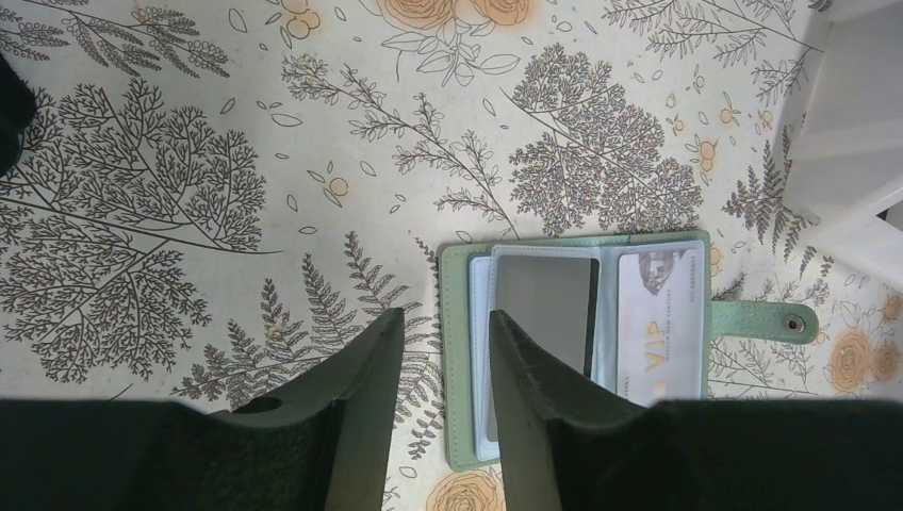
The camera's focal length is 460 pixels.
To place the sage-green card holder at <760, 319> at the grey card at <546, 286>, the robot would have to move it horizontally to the left in the image.
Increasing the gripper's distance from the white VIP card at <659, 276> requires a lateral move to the left.
